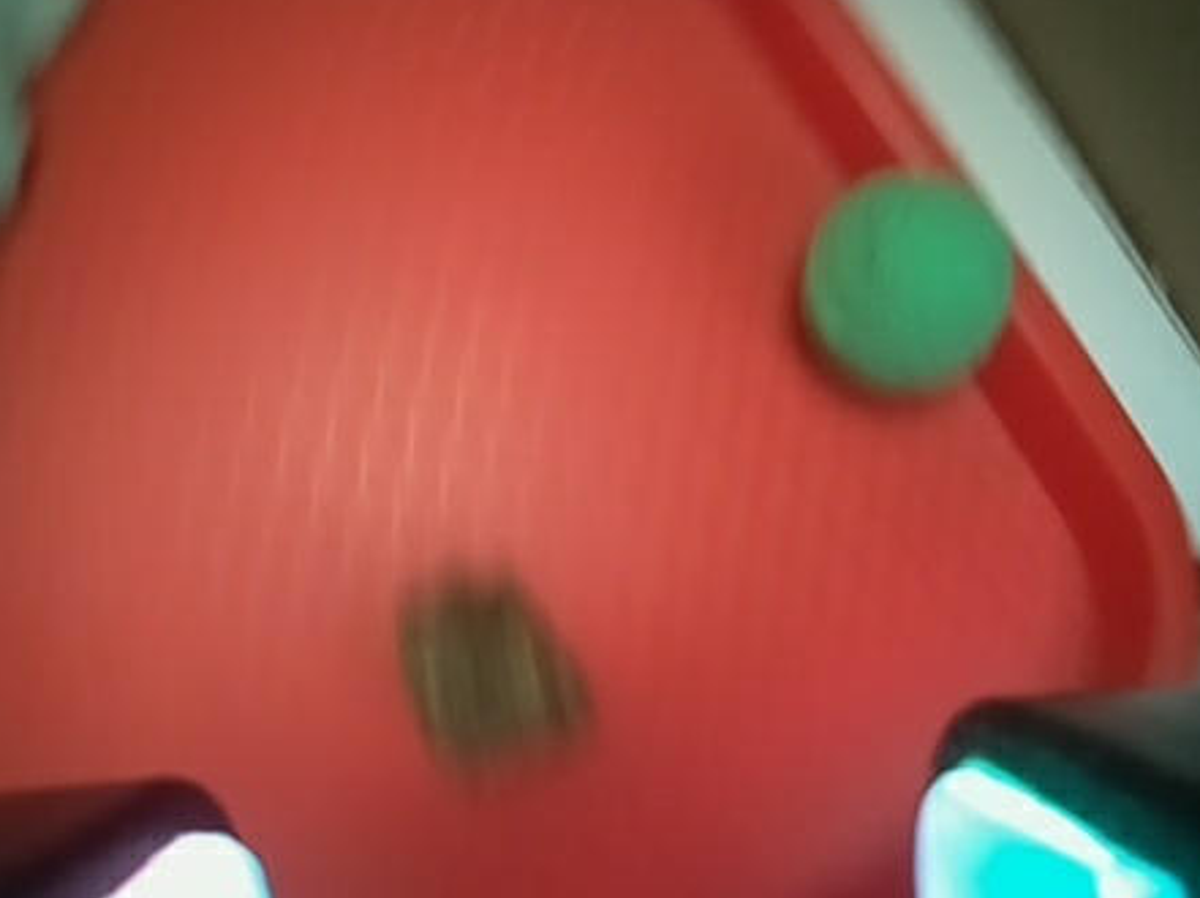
Tell me if the green ball would slide into a 60 mm opening without touching the sides. -> Yes
depth of the green ball
In mm, please. A rough figure will do. Tell me briefly. -> Somewhere near 167 mm.
Depth to the red tray, please. In mm, please. A rough figure will do. Tell me briefly. -> 187 mm from the camera.
How far is it from the red tray at x=390, y=276 over to the green ball at x=910, y=273 in mm? A rough figure will do. Tell me briefly. -> Best guess: 104 mm.
